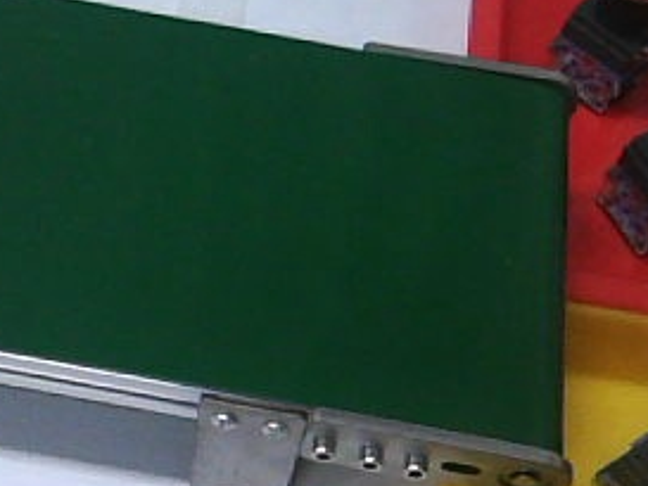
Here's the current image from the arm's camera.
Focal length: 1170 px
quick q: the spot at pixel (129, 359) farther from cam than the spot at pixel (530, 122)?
no
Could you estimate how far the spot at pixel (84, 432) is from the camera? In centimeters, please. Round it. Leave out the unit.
41
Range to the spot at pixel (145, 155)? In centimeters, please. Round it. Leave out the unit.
39
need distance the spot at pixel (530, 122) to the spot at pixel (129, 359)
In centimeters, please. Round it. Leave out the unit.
17
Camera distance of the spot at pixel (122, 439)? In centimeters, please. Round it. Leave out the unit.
41
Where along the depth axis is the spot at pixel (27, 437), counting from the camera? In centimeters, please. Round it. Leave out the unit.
41
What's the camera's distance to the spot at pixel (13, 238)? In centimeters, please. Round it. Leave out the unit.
37
